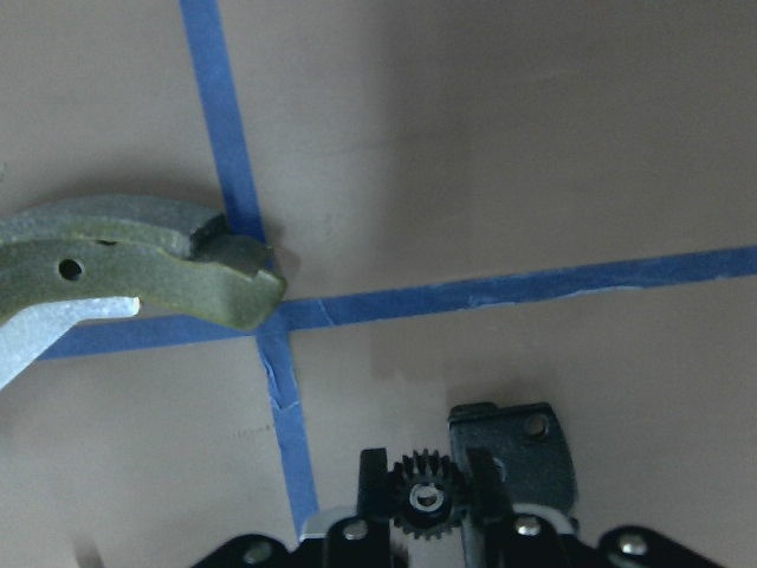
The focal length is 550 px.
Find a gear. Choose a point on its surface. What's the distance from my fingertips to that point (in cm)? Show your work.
Where the fingertips would meet: at (424, 482), depth: about 16.0 cm
Gear: at (427, 482), depth: about 13.7 cm
Forward = object depth - fingertip depth = 13.7 - 16.0 = -2.3 cm
Right of the fingertips: about -0.1 cm
Down from the fingertips: about -0.8 cm
Total distance = sqrt(forward^2 + right^2 + down^2) = sqrt((-2.3)^2 + (-0.1)^2 + (-0.8)^2) = 2.4 cm
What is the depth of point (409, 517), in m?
0.118
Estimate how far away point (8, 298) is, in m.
0.151
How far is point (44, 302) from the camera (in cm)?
15.3
